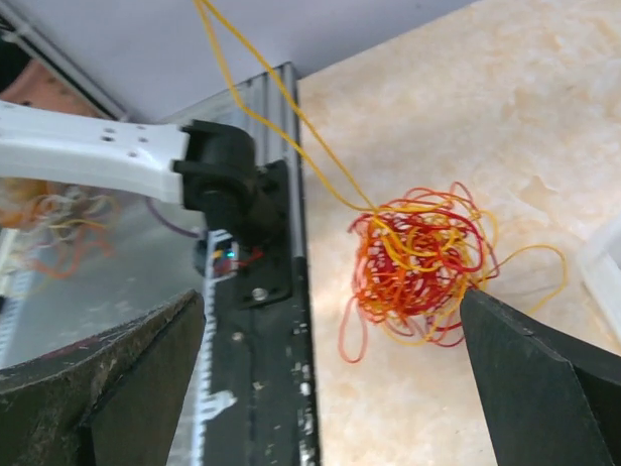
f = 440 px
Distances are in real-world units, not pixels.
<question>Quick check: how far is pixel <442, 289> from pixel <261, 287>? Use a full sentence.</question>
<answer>Going straight from pixel <442, 289> to pixel <261, 287> covers 23 centimetres.</answer>
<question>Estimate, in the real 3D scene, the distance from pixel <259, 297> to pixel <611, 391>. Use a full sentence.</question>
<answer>Pixel <611, 391> lies at a distance from pixel <259, 297> of about 43 centimetres.</answer>
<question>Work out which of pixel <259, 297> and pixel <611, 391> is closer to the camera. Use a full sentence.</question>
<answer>Of pixel <259, 297> and pixel <611, 391>, the one in front from the camera's view is pixel <611, 391>.</answer>
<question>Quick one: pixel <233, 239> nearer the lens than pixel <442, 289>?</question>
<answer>Nope.</answer>
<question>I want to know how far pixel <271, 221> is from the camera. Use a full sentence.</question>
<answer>The camera depth at pixel <271, 221> is 50 centimetres.</answer>
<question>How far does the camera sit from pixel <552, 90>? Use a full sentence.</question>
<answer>The estimated depth of pixel <552, 90> from the camera is 45 centimetres.</answer>
